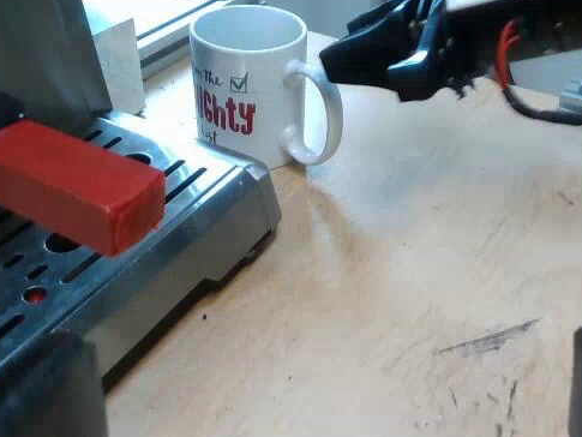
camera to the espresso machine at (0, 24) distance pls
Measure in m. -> around 0.390 meters
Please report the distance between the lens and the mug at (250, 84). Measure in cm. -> around 48.1 centimeters
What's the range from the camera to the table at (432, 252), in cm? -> around 46.0 centimeters
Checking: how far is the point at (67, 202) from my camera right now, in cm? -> around 17.5 centimeters
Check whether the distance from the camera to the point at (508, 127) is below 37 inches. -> yes
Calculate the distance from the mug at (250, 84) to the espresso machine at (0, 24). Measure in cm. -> around 15.4 centimeters
